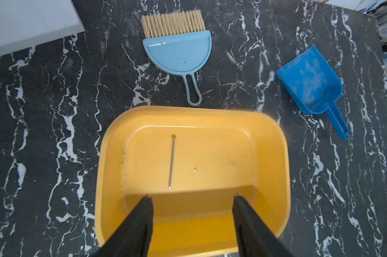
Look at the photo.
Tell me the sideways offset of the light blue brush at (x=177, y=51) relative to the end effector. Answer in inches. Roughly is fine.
1 inch left
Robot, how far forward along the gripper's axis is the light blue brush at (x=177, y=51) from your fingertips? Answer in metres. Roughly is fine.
0.21 metres
